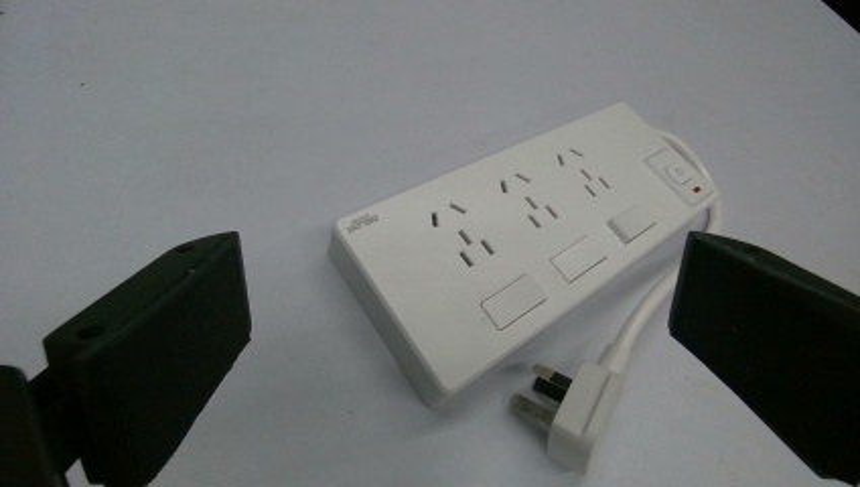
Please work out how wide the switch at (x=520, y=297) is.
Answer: 1.4 cm
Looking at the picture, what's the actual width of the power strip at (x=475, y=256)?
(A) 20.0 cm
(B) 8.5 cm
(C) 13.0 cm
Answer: (B)
